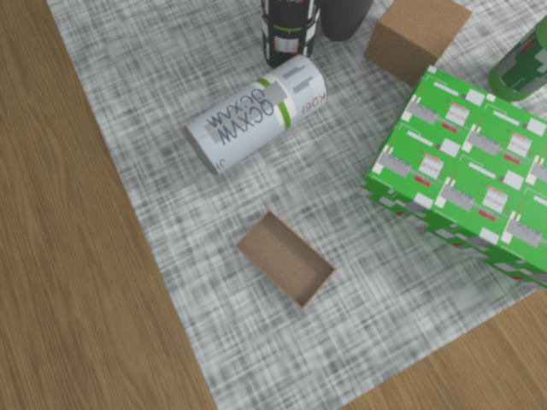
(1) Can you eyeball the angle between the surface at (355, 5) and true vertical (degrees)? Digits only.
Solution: 4
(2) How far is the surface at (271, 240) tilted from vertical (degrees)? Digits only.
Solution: 90
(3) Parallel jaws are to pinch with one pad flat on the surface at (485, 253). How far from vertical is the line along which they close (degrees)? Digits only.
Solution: 90
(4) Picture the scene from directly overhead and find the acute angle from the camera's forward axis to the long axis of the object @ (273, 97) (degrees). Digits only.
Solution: 54
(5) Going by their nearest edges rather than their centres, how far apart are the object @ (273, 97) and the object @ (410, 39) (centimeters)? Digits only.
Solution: 8
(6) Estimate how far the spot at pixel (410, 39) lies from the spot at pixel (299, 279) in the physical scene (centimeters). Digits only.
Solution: 24
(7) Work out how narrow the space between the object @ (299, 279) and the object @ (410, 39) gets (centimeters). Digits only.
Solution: 20
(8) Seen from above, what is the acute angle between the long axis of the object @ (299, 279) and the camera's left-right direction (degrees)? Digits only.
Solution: 42
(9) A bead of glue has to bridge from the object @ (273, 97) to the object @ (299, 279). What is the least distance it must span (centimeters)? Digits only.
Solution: 5
